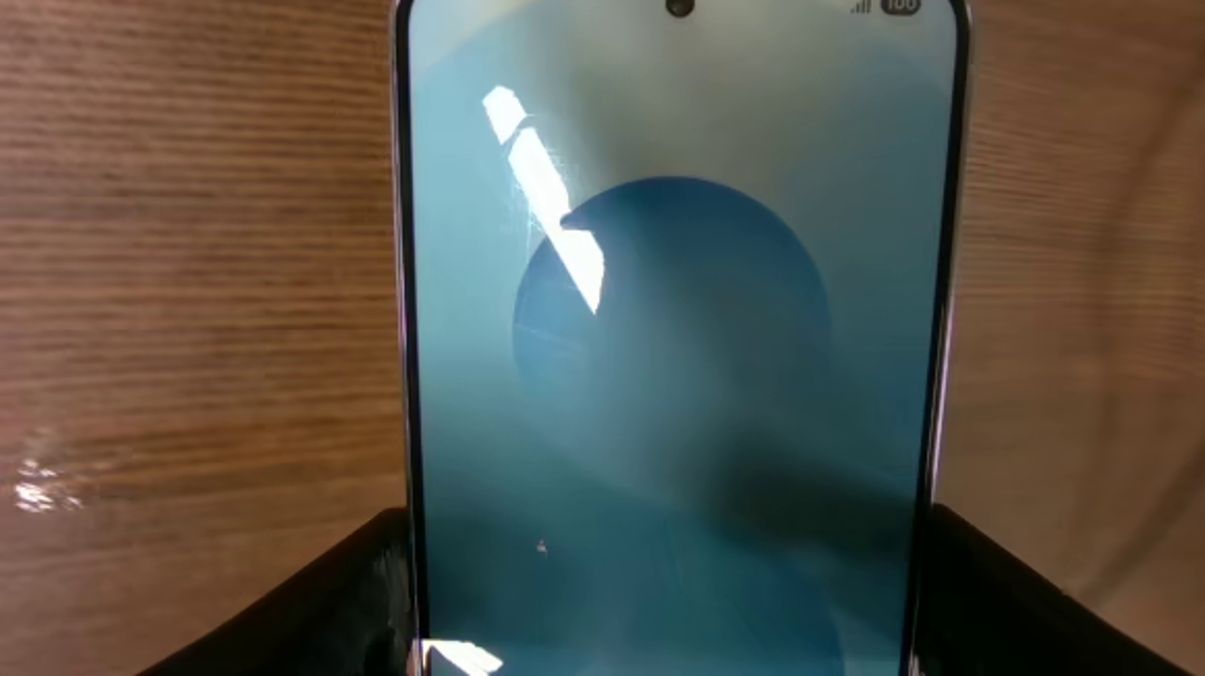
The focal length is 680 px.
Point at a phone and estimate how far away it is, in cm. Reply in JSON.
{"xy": [679, 115], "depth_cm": 8.3}
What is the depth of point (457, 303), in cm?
8.6
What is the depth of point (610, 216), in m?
0.09
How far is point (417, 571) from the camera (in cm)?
8.7
